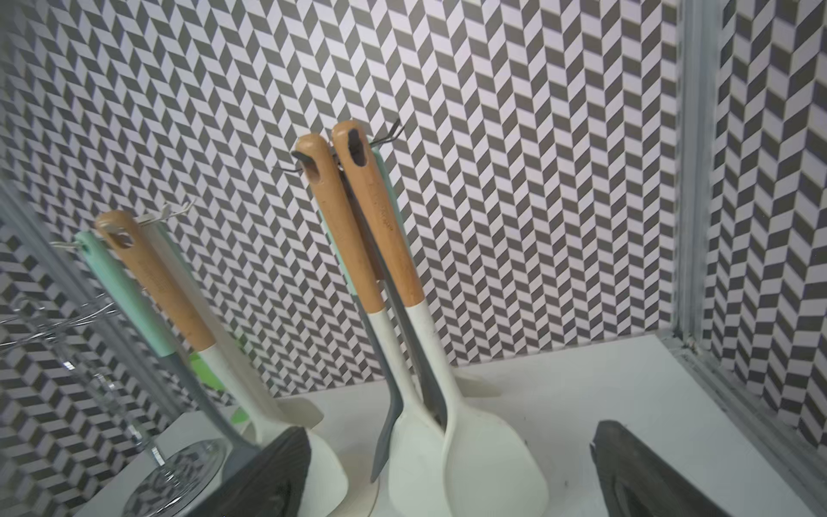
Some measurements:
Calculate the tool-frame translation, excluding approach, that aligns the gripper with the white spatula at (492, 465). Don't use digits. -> two inches to the right / seven inches down
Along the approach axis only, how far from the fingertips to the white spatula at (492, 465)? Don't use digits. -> four inches
